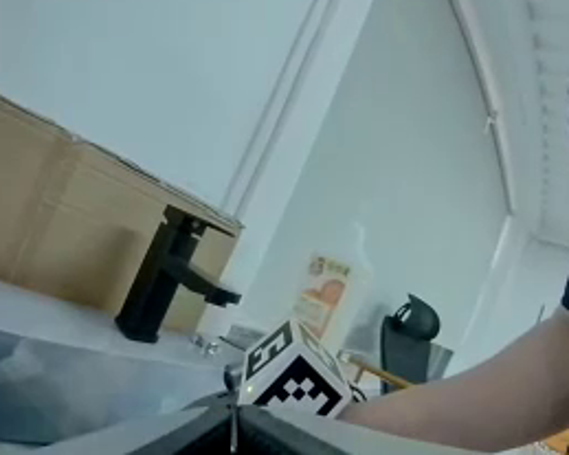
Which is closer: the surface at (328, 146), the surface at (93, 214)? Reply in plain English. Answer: The surface at (93, 214) is nearer the lens.
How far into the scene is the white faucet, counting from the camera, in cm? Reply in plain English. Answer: The camera can't see the white faucet from here.
